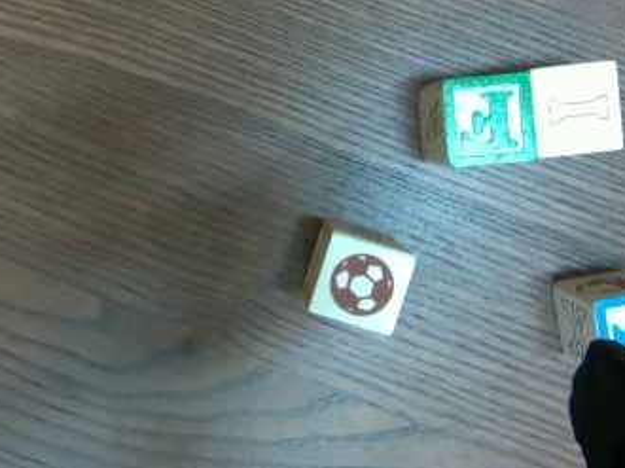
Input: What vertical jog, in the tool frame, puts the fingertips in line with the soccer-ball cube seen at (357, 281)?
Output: Down by 0.059 m
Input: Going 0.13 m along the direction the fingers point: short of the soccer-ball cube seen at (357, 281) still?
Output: Nope
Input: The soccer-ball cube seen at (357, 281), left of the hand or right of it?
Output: Right
